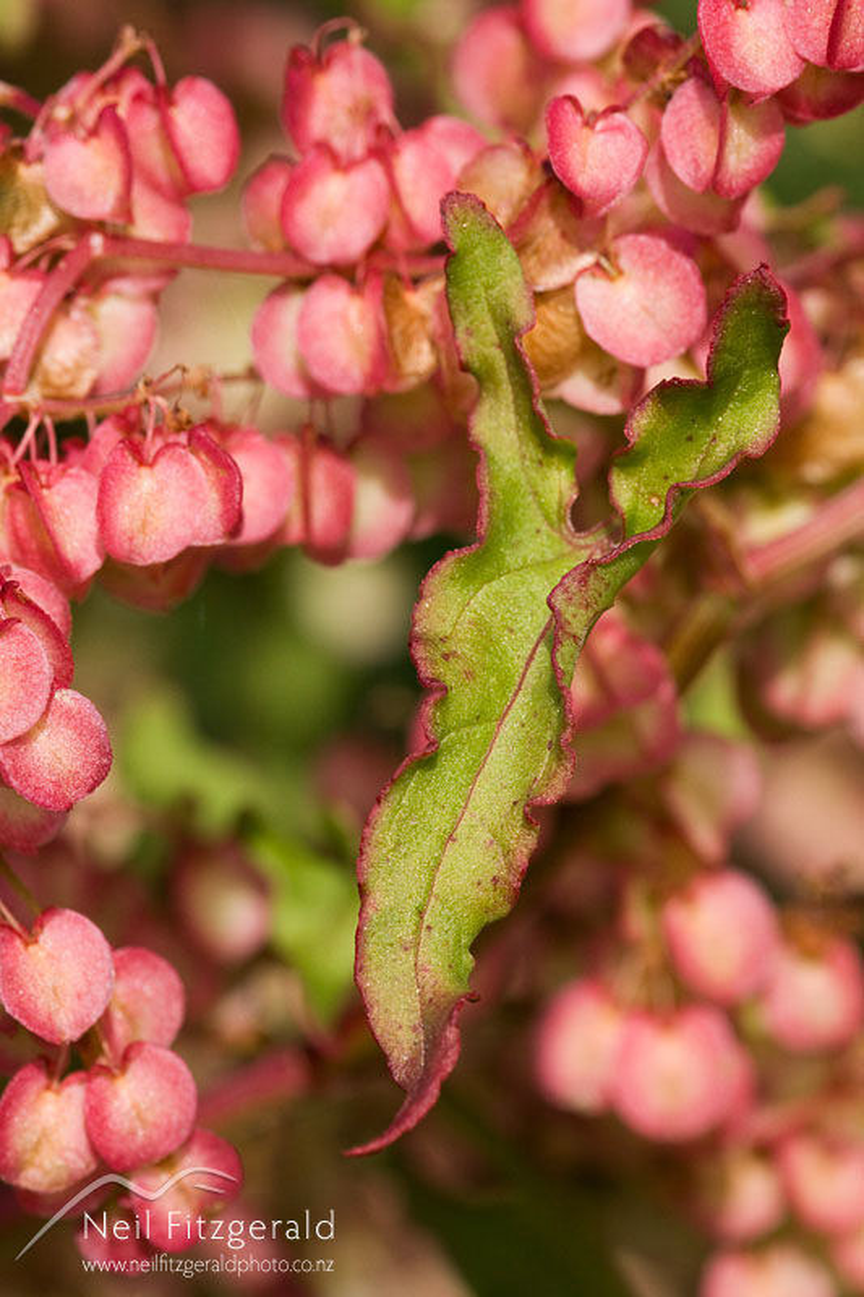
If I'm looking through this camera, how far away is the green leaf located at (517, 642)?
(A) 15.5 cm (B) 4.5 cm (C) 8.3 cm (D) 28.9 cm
(C)
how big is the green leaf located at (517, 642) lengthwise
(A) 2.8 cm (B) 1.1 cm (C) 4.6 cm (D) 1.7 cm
(A)
